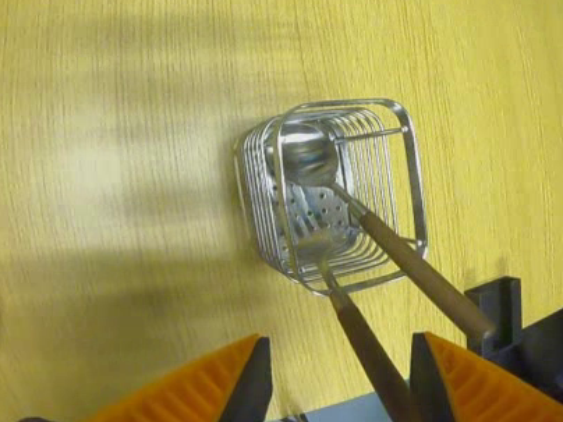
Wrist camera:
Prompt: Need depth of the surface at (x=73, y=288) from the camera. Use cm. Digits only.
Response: 29.0

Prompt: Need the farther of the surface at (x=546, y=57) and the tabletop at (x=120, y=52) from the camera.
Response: surface at (x=546, y=57)

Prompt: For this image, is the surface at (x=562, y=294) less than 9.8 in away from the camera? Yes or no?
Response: No.

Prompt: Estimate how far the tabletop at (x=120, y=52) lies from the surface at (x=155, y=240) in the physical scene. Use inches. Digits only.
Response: 5.9

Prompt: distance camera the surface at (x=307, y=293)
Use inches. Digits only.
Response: 13.5

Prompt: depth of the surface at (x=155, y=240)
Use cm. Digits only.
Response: 30.5

